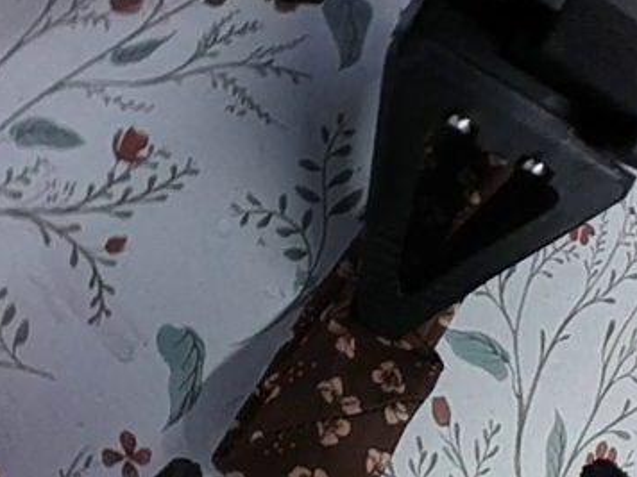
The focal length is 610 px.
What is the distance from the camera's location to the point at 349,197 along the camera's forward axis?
0.19 metres

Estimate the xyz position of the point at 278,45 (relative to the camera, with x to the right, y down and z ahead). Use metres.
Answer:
(-0.014, -0.065, 0.199)

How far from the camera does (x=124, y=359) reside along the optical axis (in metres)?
0.16

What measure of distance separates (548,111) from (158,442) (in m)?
0.13

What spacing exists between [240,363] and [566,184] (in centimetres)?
9.8

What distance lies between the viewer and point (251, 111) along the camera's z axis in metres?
0.19

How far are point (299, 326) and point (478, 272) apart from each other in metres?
0.05

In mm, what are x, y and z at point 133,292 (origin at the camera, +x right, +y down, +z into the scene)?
(-51, 15, 163)

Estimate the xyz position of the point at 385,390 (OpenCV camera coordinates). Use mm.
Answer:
(17, 39, 153)

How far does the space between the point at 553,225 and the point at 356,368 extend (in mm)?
61

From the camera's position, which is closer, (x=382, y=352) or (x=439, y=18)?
(x=439, y=18)

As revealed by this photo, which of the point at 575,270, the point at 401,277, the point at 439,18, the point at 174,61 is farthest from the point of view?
the point at 575,270

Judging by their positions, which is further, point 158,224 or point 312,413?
point 158,224

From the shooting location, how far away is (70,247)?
6.37 inches

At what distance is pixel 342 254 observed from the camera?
0.18m

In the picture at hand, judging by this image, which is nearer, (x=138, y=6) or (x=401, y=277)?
(x=401, y=277)

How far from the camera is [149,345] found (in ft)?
0.53

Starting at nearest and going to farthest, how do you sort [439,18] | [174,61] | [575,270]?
[439,18] < [174,61] < [575,270]

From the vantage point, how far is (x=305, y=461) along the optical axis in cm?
14.2

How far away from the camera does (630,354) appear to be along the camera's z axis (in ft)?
0.67

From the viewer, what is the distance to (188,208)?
17.5 cm

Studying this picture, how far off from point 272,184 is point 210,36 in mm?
56

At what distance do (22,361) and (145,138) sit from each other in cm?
7.4
